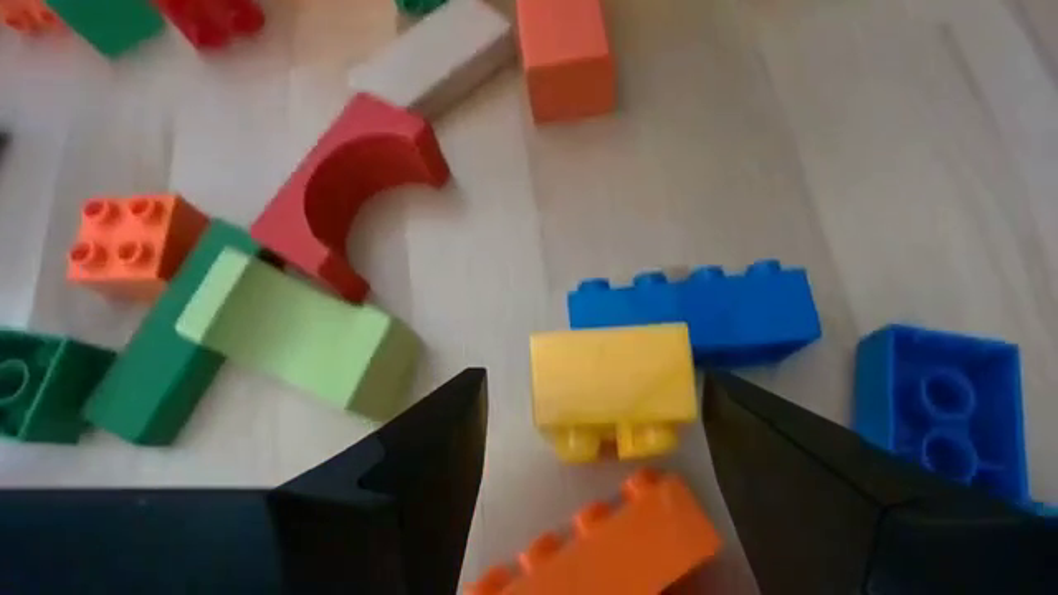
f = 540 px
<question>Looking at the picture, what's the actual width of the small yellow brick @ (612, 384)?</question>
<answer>0.032 m.</answer>
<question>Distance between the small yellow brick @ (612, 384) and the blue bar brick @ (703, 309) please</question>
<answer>0.049 m.</answer>
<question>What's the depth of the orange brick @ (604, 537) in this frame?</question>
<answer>0.125 m.</answer>
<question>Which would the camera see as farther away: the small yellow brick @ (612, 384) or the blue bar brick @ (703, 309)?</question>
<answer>The blue bar brick.</answer>
